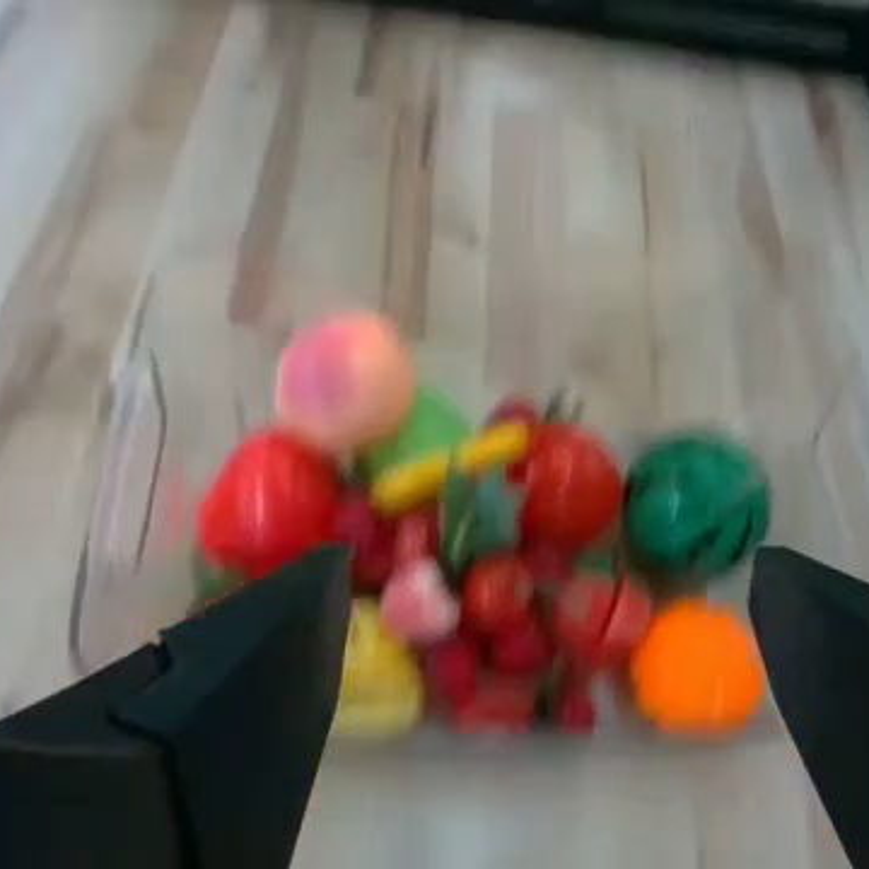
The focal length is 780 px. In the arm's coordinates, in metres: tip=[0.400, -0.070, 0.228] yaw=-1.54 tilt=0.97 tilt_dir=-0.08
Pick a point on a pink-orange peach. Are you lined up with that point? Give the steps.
Pink-orange peach: pixel (343, 365)
Where the gripper would land if it went straight down: (418, 831)
Error right in the picture ≈ -0.042 m
Error up in the picture ≈ 0.135 m
Picture right, in the arm's axes = (cos(yaw), sin(yaw)) = (cos(-1.54), sin(-1.54)) = (0.031, -1.000)
Picture up, in the arm's axes = (-sin(yaw), cos(yaw)) = (1.000, 0.031)
Move = error right × picture right + error up × picture up = -0.042 × (0.031, -1.000) + 0.135 × (1.000, 0.031) = (0.134, 0.046) m
Target = tip + move = (0.400, -0.070) + (0.134, 0.046) = (0.534, -0.024) m
Distance to move = √(0.134² + 0.046²) = 0.142 m
Lined up (within 0.02 m)? 0.142 ≥ 0.02, so no
